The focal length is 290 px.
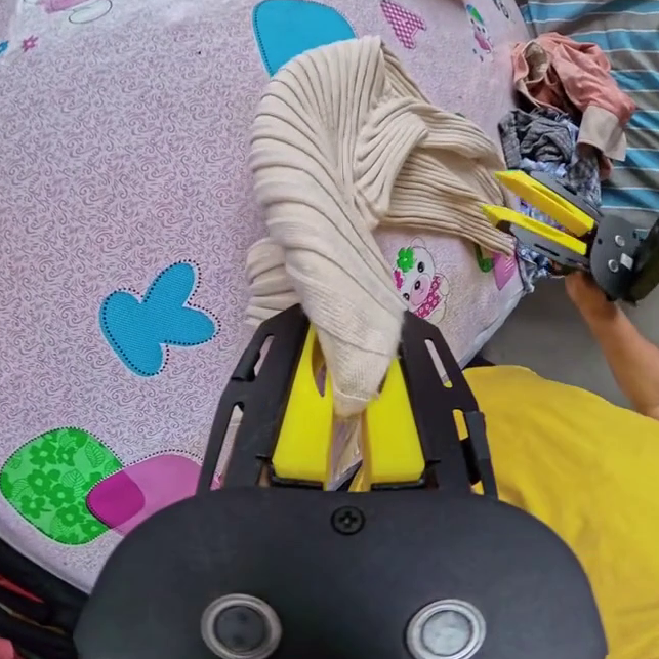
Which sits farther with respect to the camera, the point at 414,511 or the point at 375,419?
the point at 375,419

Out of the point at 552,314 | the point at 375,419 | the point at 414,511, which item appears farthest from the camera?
the point at 552,314

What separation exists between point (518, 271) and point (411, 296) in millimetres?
428

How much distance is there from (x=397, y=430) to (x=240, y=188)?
9.04 inches

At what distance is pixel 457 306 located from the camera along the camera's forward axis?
470 millimetres

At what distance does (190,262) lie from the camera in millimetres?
220

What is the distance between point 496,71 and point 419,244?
52.7cm

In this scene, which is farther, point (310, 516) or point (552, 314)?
point (552, 314)

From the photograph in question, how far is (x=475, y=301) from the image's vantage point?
0.506 m

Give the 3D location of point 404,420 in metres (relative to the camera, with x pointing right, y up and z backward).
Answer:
(0.020, -0.025, -0.076)

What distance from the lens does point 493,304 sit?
1.848 ft

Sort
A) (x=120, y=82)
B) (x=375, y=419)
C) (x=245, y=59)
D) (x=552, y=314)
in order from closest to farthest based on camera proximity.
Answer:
(x=375, y=419) → (x=120, y=82) → (x=245, y=59) → (x=552, y=314)

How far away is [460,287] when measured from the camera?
1.527 feet

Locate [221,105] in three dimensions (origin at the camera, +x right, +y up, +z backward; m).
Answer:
(-0.093, 0.184, -0.186)

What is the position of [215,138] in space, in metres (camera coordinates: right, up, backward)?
(-0.097, 0.155, -0.196)

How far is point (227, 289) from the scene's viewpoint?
0.805ft

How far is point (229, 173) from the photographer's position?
21.3 cm

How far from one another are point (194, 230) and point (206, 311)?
7.0 centimetres

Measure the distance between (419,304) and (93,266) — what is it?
388 millimetres

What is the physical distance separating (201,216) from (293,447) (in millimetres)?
211

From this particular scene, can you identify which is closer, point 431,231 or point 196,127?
point 196,127

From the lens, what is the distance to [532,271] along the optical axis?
2.067ft

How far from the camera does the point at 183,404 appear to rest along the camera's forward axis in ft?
0.806
